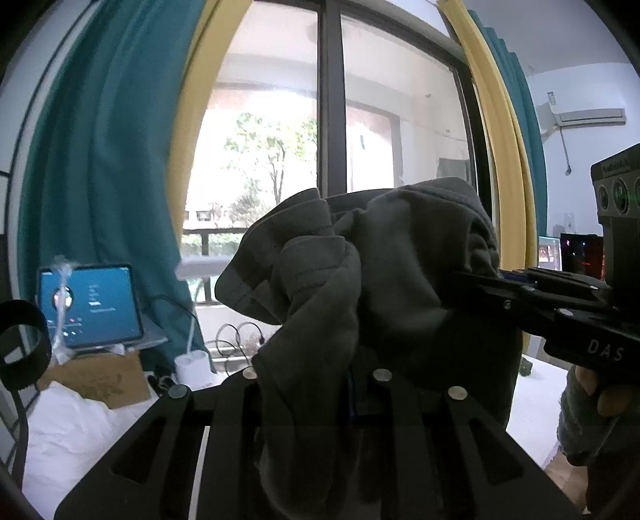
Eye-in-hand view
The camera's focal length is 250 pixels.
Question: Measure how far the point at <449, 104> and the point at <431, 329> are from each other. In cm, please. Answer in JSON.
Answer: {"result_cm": 135.2}

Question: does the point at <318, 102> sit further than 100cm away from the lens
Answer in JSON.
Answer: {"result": false}

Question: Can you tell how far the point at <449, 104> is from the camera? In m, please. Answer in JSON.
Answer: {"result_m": 0.939}

